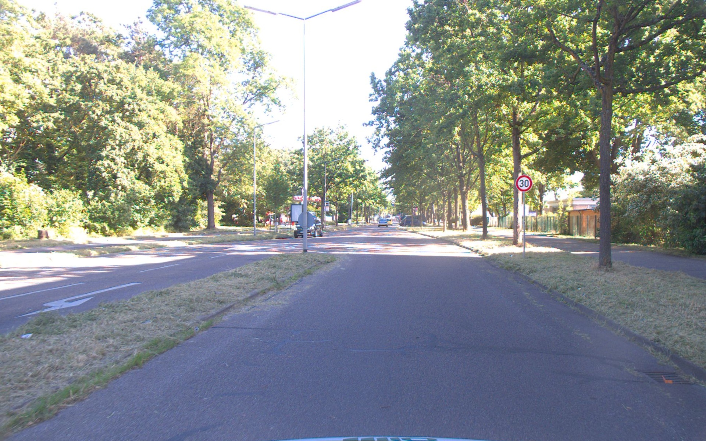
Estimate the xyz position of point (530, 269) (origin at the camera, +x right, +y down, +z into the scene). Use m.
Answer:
(4.73, 1.38, 16.33)

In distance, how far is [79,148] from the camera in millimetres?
45539

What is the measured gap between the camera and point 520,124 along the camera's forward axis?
1043 inches

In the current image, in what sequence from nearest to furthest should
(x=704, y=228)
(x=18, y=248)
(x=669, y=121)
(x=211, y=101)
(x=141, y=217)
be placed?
(x=704, y=228) < (x=18, y=248) < (x=669, y=121) < (x=141, y=217) < (x=211, y=101)

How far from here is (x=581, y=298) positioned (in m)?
11.0

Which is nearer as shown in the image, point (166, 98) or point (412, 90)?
point (412, 90)

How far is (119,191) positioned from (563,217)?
3446cm

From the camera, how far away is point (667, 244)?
26308 millimetres

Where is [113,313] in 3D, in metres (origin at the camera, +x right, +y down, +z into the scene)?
(-3.51, 1.32, 8.49)

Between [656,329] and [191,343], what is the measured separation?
19.3 feet

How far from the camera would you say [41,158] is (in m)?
44.9

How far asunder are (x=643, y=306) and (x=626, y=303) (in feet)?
1.13

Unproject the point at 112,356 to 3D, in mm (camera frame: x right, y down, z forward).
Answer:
(-2585, 1400, 6235)

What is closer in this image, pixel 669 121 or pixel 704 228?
pixel 704 228

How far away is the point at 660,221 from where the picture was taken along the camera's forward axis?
24307 millimetres

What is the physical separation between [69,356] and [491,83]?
1979 centimetres

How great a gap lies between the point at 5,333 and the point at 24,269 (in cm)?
1272

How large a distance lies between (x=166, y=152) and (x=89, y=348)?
43.6 m

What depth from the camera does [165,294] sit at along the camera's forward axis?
10824 mm

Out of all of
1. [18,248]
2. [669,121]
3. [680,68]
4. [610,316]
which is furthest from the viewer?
[669,121]

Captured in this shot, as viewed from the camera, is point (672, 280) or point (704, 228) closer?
point (672, 280)

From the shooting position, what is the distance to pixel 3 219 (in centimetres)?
3359

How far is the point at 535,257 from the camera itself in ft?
66.4
